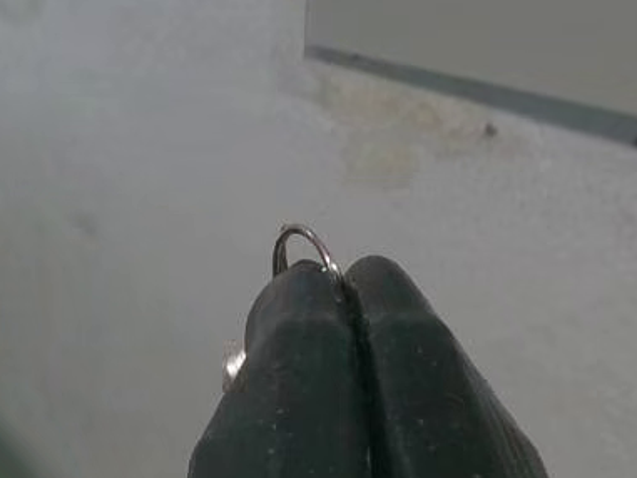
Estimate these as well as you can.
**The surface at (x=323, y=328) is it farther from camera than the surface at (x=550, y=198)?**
no

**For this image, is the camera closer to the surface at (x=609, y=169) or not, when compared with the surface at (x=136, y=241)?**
yes

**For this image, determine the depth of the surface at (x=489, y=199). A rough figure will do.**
11 inches

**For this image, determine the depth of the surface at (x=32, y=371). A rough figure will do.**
26 inches

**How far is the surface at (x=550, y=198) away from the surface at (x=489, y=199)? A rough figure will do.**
1 inch

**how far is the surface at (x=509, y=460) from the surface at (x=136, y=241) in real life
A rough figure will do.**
17 inches

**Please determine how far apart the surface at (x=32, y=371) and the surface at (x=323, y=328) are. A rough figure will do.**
27 inches

